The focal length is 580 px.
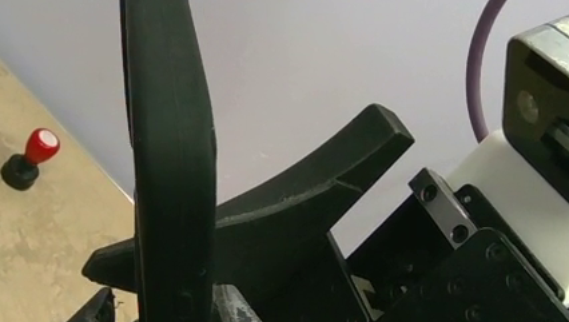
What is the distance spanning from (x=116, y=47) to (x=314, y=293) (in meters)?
0.654

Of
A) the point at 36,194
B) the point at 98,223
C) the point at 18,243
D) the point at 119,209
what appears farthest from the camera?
the point at 119,209

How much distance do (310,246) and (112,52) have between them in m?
0.647

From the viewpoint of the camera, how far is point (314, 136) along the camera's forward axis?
0.766 metres

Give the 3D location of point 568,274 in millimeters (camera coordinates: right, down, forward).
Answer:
(77, 32, 168)

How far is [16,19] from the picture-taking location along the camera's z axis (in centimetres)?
80.1

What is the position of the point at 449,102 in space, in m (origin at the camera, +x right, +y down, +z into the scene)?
(0.191, -0.068, 0.721)

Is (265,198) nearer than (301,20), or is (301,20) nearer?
(265,198)

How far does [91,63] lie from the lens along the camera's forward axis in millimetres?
797

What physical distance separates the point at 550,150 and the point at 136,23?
0.125 m

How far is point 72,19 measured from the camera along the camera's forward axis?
2.568 feet

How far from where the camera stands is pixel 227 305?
12.8 centimetres

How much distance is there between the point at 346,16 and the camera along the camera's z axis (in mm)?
714

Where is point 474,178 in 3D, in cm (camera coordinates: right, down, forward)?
(6.2, 0.6, 20.0)

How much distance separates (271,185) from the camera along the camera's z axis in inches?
8.29

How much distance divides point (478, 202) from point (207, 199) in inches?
5.05

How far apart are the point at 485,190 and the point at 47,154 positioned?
53.7 centimetres

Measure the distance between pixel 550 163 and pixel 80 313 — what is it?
0.136m

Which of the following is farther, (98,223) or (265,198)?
(98,223)

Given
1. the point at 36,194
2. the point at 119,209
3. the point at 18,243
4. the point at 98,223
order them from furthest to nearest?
the point at 119,209 → the point at 98,223 → the point at 36,194 → the point at 18,243

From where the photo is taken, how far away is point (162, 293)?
9.9cm

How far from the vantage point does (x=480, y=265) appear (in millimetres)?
172

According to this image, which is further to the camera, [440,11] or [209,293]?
[440,11]
